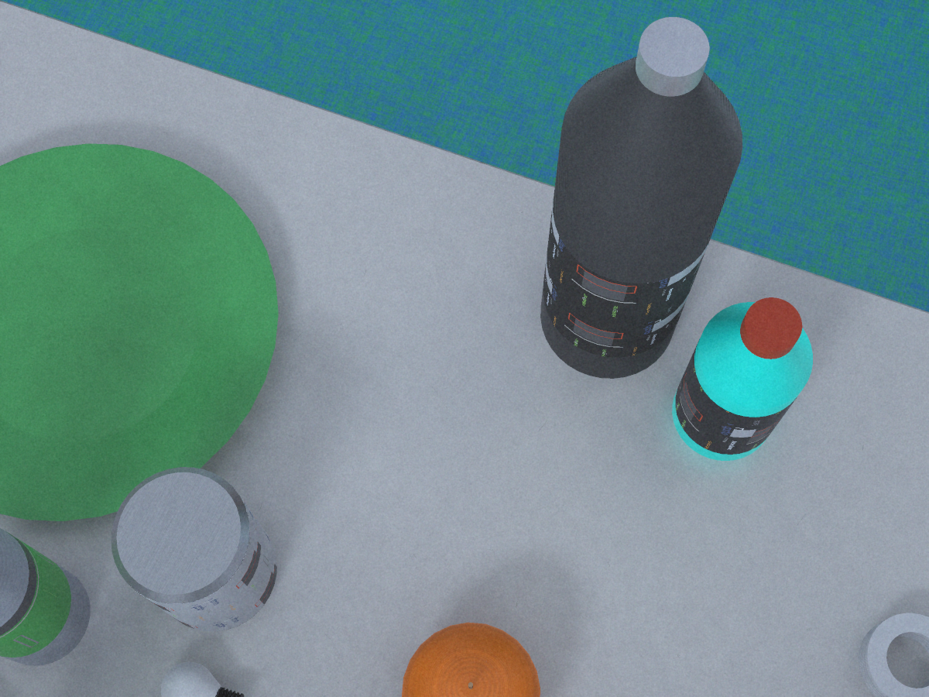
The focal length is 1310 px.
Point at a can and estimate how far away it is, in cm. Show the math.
Location: (194, 549)
Edges: (156, 605), (236, 491)
Apparent span = sqrt((236 - 156)**2 + (605 - 491)**2) = 139 px
Actual span ~ 7.2 cm
Depth = focal length * actual span / apparent span = 1310 * 7.2 / 139 = 67.9 cm
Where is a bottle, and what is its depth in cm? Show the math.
Location: (742, 379)
Edges: (696, 346), (788, 408)
Apparent span = sqrt((788 - 696)**2 + (408 - 346)**2) = 111 px
Actual span ~ 6.0 cm
Depth = focal length * actual span / apparent span = 1310 * 6.0 / 111 = 70.8 cm
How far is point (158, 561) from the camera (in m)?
0.690
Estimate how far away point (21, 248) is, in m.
0.871
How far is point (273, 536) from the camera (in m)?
0.806
